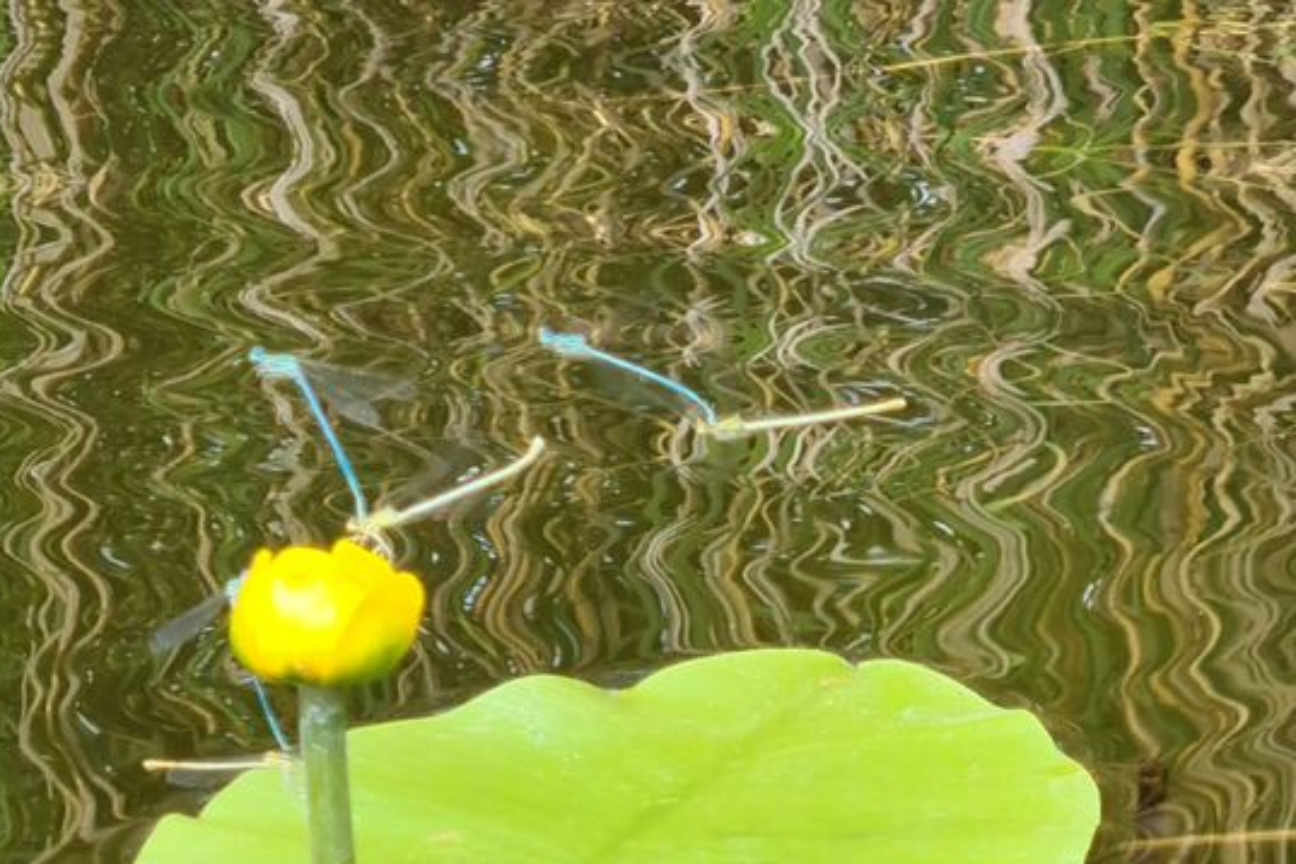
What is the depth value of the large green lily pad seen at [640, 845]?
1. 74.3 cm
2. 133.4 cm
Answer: 1
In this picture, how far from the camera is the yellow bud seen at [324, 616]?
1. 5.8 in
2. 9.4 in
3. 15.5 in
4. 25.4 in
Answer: 4
